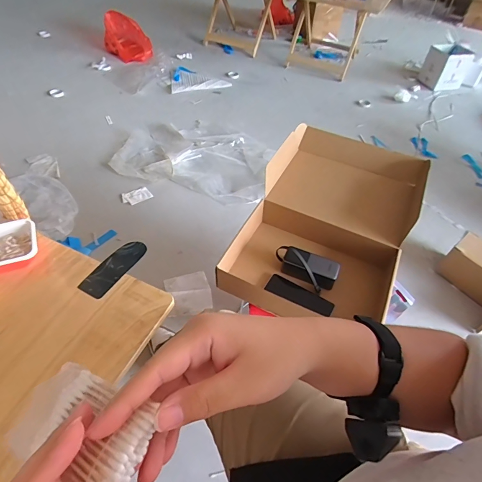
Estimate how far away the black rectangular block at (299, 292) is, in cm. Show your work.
Edge pixels: (268, 280), (332, 312)
Real span ≈ 17.1 cm
Span in pixels = √((332 - 268)² + (312 - 280)²) = 72 px
Focal length ≈ 340 px
Distance from the camera = focal length · real span / span in pixels = 340 · 17.1 / 72 = 80.8 cm
